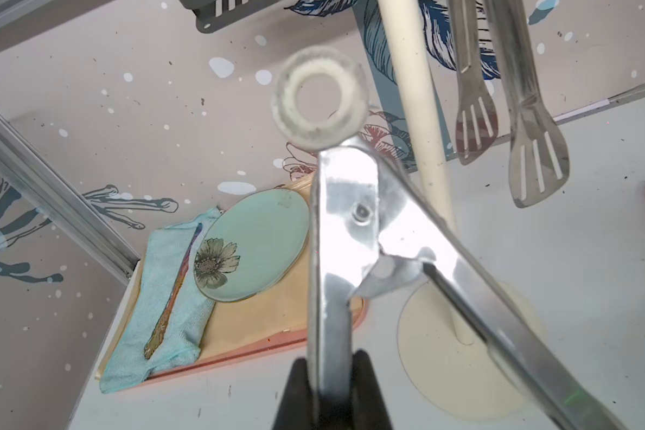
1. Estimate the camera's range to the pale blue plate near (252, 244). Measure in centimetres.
Roughly 57.1 centimetres from the viewpoint.
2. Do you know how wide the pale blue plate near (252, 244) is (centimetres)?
Roughly 19.7 centimetres.
